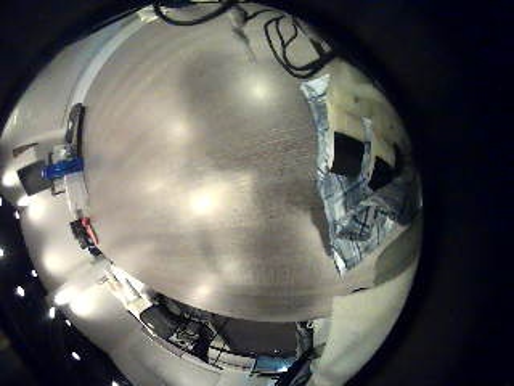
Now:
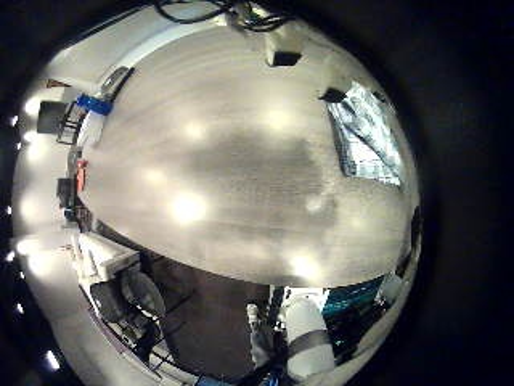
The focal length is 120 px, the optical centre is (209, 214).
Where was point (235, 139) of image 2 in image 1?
[237, 216]
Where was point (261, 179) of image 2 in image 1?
[278, 262]
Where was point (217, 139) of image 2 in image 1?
[213, 217]
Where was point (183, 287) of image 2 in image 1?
hidden
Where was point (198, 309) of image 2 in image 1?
hidden
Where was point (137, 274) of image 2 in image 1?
hidden
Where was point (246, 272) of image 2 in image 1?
[273, 318]
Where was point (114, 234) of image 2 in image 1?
hidden
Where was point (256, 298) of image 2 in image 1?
hidden
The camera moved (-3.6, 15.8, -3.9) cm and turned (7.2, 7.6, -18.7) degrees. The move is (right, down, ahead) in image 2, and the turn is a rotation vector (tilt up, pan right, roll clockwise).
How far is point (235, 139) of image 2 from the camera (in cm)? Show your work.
In image 1: (237, 216)
Lens distortion: too large to triangulate
Estimated depth ≈ 18.4 cm
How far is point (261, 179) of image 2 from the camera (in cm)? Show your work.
In image 1: (278, 262)
Lens distortion: too large to triangulate
Estimated depth ≈ 17.6 cm
